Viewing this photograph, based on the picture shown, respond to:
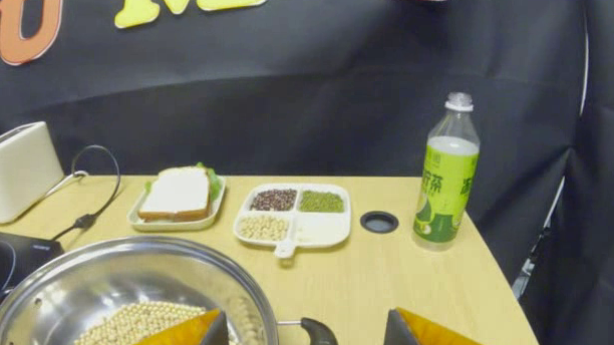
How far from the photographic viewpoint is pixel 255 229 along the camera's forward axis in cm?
42.8

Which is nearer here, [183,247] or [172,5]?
[183,247]

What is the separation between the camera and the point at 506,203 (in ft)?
2.296

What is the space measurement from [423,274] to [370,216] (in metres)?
0.143

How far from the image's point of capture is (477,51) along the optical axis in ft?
1.888

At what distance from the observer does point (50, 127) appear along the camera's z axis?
660 mm

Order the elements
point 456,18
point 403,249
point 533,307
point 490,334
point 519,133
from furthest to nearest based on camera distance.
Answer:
point 533,307 → point 519,133 → point 456,18 → point 403,249 → point 490,334

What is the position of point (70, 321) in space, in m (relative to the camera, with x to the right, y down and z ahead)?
(-0.248, 0.171, 0.234)

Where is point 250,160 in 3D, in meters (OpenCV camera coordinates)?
(-0.128, -0.030, 0.724)

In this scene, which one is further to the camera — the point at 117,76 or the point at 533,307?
the point at 533,307

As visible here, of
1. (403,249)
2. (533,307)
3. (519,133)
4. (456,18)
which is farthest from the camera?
(533,307)

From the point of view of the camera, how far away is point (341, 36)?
59.8 centimetres

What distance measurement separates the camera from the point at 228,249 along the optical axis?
1.340 ft

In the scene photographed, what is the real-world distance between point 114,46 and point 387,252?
2.468ft

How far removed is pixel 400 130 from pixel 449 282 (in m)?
0.430

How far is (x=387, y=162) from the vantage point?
711 millimetres

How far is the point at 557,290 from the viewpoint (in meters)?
0.616

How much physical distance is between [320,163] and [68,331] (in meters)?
0.605

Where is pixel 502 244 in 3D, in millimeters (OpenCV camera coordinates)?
(540, 215, 754)

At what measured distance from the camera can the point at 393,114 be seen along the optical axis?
663mm

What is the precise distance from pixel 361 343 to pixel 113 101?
2.478ft

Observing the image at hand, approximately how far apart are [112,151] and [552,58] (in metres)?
1.096

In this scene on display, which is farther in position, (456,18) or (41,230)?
(456,18)
